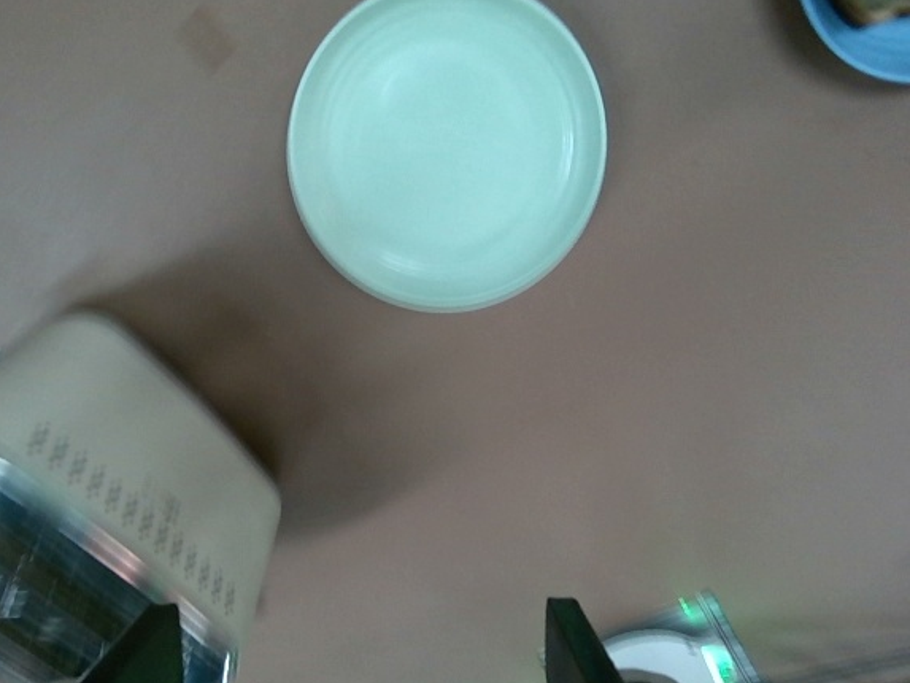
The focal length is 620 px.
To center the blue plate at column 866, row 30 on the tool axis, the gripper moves 27.9 centimetres to the right and 24.9 centimetres up.
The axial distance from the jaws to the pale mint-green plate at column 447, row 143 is 25.1 centimetres.
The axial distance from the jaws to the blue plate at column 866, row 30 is 21.7 centimetres.
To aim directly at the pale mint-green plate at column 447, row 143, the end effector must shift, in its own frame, up.
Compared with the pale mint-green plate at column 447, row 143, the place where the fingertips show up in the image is lower.
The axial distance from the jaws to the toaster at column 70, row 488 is 18.1 centimetres.
